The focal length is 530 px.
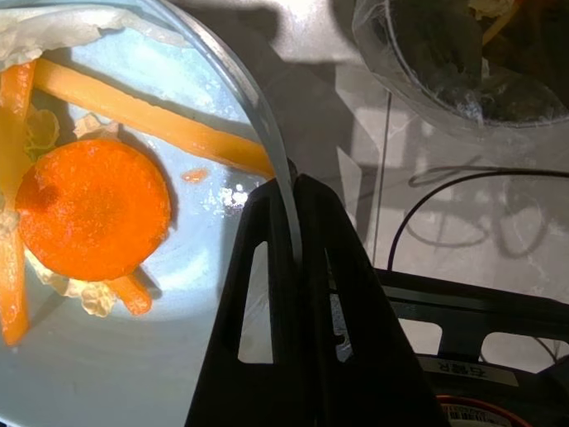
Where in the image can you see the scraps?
[64,189]

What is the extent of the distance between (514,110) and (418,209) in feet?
1.250

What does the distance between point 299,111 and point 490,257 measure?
34.5 centimetres

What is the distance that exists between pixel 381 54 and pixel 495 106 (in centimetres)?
9.1

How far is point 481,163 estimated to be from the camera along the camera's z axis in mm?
733

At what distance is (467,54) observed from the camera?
44.7cm

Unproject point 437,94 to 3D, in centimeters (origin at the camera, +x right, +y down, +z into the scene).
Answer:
(10.9, -8.5, 39.3)

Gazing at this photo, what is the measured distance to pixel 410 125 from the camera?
2.377 feet

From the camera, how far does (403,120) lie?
722mm

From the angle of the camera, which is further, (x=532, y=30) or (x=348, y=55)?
(x=348, y=55)

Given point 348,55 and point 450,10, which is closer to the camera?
point 450,10

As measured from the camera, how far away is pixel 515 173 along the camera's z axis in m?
0.735

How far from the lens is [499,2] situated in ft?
1.795

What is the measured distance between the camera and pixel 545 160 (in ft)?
2.371

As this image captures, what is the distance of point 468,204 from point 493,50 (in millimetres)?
301

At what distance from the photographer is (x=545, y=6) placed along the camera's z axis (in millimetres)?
505

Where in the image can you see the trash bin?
(551, 26)

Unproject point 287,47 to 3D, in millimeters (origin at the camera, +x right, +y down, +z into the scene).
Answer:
(3, -215, 699)
